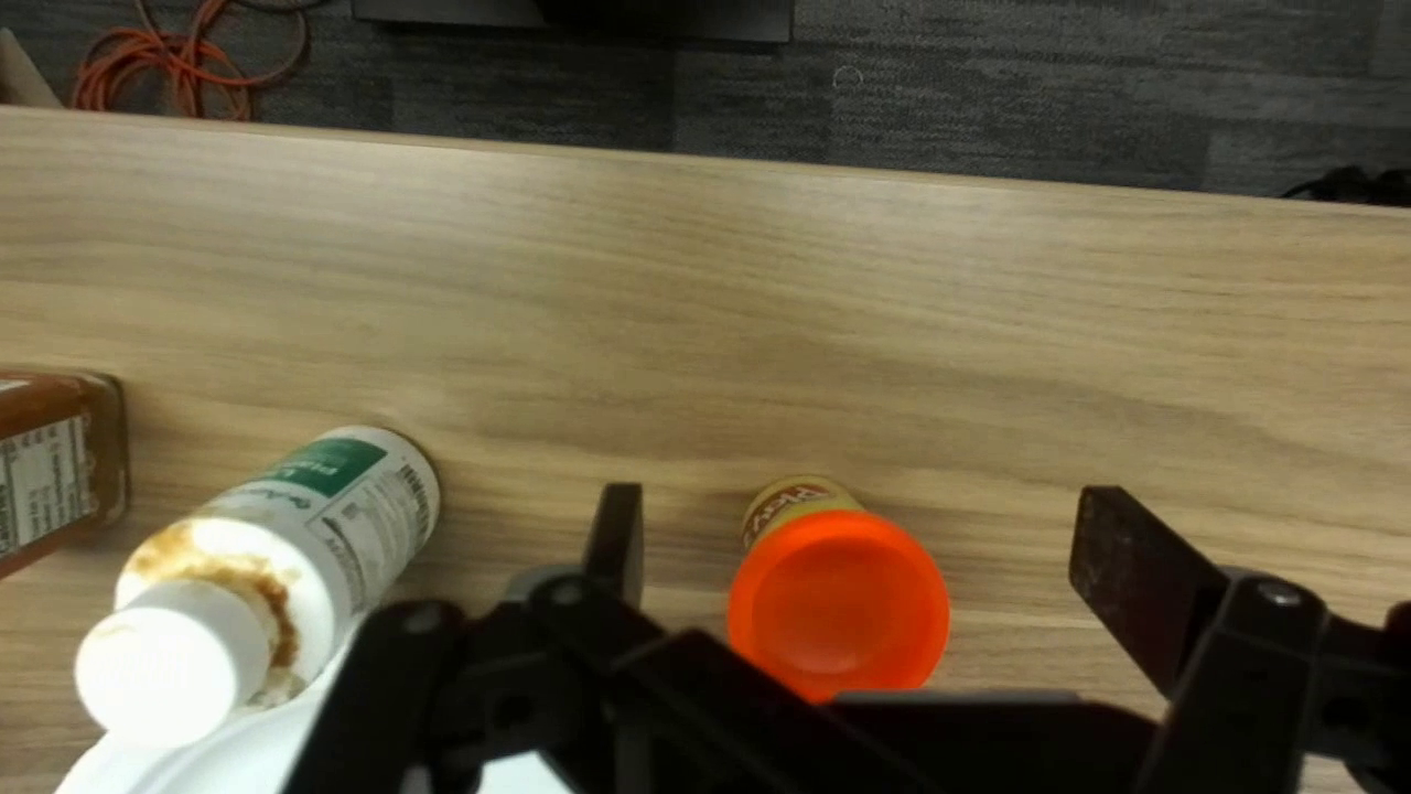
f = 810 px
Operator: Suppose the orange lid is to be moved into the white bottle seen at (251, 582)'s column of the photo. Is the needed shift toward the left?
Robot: yes
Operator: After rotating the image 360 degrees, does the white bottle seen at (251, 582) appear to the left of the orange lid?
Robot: yes
